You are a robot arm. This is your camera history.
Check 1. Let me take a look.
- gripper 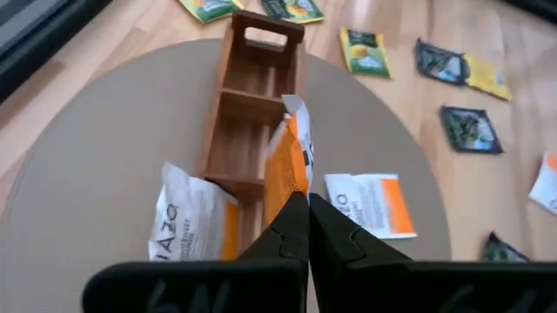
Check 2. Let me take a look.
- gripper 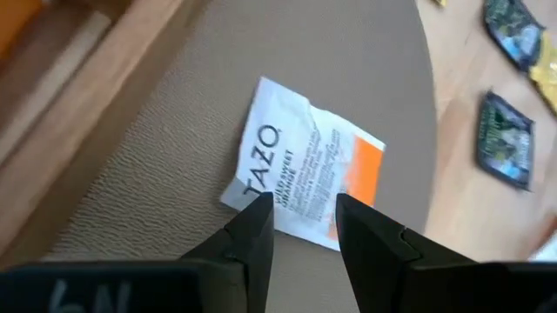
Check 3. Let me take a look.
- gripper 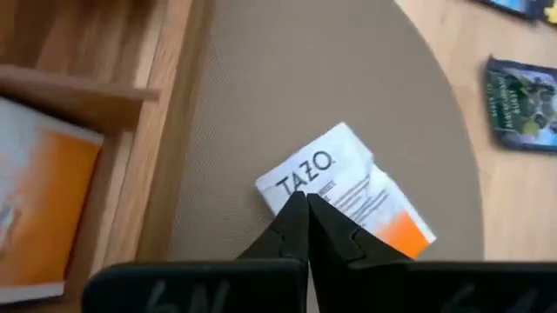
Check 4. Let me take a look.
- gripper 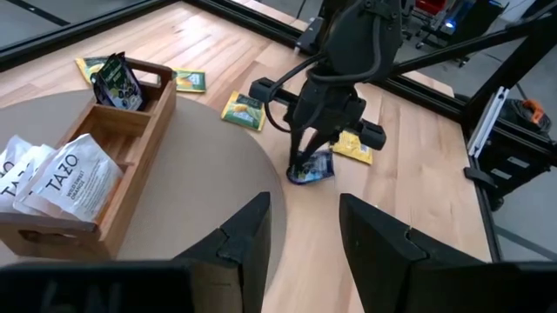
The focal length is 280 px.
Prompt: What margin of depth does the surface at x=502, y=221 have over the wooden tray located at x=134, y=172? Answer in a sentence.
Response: From the viewpoint, the surface at x=502, y=221 is farther than the wooden tray located at x=134, y=172 by approximately 143.8cm.

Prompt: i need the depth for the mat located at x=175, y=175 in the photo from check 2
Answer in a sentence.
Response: Relative to the camera, the mat located at x=175, y=175 in the photo from check 2 sits at a depth of 11.2cm.

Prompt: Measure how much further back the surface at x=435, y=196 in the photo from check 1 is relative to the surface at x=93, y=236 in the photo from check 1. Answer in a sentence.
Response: From the camera, the surface at x=435, y=196 in the photo from check 1 is more distant than the surface at x=93, y=236 in the photo from check 1 by 8.9cm.

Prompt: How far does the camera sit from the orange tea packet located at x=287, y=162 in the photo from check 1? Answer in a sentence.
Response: The distance from the camera to the orange tea packet located at x=287, y=162 in the photo from check 1 comes out to 11.3cm.

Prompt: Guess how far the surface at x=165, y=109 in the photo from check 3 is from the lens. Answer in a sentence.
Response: Along the camera's viewing axis, the surface at x=165, y=109 in the photo from check 3 is 9.3cm out.

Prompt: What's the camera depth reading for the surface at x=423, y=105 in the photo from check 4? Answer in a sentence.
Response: The distance from the camera to the surface at x=423, y=105 in the photo from check 4 comes out to 64.3cm.

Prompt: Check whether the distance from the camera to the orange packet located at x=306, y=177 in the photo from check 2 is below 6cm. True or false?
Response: False.

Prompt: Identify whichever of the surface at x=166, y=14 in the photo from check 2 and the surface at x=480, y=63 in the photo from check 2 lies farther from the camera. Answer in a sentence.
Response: Of the surface at x=166, y=14 in the photo from check 2 and the surface at x=480, y=63 in the photo from check 2, the camera is farther from the surface at x=480, y=63 in the photo from check 2.

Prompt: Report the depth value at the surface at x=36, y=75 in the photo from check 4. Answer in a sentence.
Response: The surface at x=36, y=75 in the photo from check 4 lies at roughly 39.2cm from the camera.

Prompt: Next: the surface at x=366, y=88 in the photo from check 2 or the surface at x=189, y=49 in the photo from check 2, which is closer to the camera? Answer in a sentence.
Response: Between the surface at x=189, y=49 in the photo from check 2 and the surface at x=366, y=88 in the photo from check 2, the nearer to the camera turns out to be the surface at x=189, y=49 in the photo from check 2.

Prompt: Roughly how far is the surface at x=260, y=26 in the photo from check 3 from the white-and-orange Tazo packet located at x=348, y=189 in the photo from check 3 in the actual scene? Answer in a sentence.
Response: Measured in 3D, the distance from the surface at x=260, y=26 in the photo from check 3 to the white-and-orange Tazo packet located at x=348, y=189 in the photo from check 3 is 10.6cm.

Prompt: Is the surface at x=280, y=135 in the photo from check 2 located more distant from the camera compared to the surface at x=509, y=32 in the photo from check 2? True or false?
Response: False.

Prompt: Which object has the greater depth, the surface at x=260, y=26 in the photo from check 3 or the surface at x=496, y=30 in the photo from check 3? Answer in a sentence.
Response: Between the surface at x=260, y=26 in the photo from check 3 and the surface at x=496, y=30 in the photo from check 3, the more distant from the lens is the surface at x=496, y=30 in the photo from check 3.

